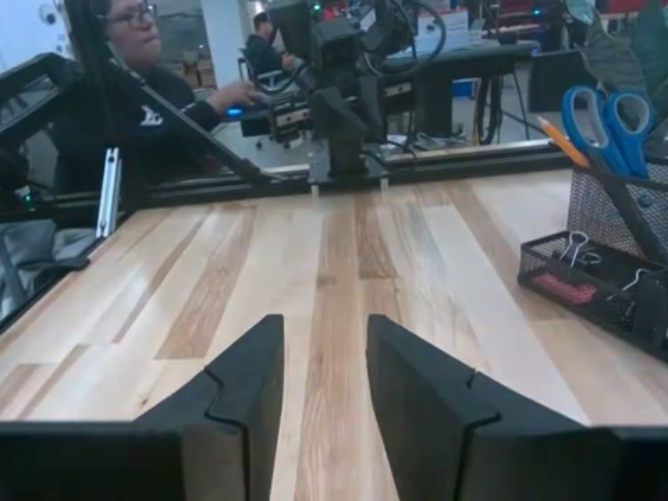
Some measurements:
### How much up-down offset separates the orange pencil at (x=557, y=137) from the TCP's approach line in the tool frame?
up: 0.014 metres

### How much up-down offset separates the blue-handled scissors at (x=617, y=145) from the TCP's approach line in the tool frame?
up: 0.009 metres

### Give me the depth of the orange pencil at (x=557, y=137).
about 0.386 metres

### Tell me whether the jaws would still fall short of the blue-handled scissors at (x=617, y=145) once pushed 0.2 metres along their axis. True or false?
true

